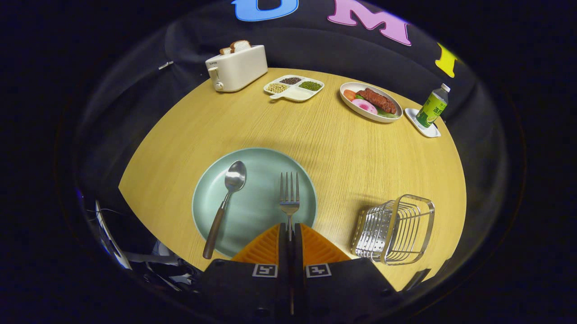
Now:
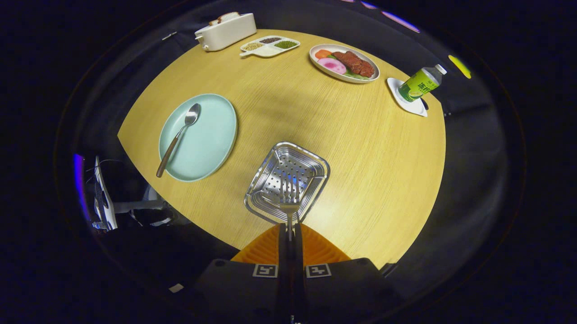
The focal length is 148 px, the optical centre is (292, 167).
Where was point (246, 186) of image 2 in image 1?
hidden
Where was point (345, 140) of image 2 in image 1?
[407, 178]
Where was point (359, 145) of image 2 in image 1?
[416, 180]
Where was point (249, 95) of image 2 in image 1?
[304, 147]
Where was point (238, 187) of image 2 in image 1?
hidden
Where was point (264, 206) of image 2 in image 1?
hidden
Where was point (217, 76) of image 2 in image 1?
[249, 125]
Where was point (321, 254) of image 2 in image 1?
on the gripper
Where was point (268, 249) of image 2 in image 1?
on the gripper
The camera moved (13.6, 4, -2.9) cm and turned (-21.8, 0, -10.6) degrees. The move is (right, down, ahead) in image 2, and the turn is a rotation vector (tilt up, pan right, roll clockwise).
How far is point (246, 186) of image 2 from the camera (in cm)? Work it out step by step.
Match in image 1: hidden, so can't triangulate
Estimated depth: about 25.4 cm
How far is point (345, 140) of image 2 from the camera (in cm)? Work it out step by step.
Match in image 1: (407, 178)
Lens distortion: too large to triangulate
Estimated depth: about 26.7 cm
